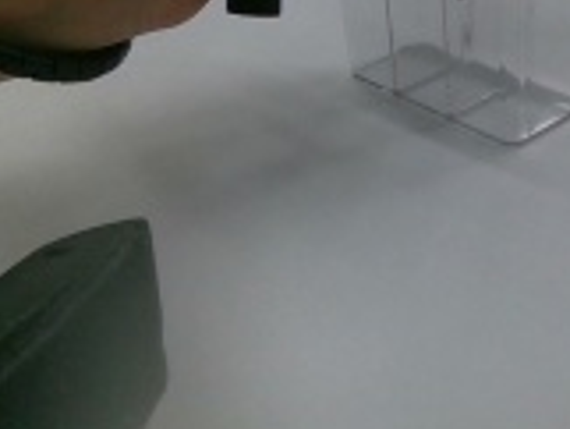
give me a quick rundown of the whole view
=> A pale, mostly bare surface with a clear plastic container at the top right. Part of a person's arm or hand comes in at the top left, near a small black object cut off by the top edge. A dark grey-green pointed shape, likely the gripper's finger, fills the lower left.
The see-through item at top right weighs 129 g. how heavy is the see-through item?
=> 129 g
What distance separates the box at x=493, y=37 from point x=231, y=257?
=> 14.4 centimeters
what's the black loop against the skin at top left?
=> a wristband or watch strap
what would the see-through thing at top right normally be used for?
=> It's normally used to hold or store items while keeping them visible.
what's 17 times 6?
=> 17 times 6 is 102.
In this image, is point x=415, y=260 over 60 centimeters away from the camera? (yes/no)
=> No
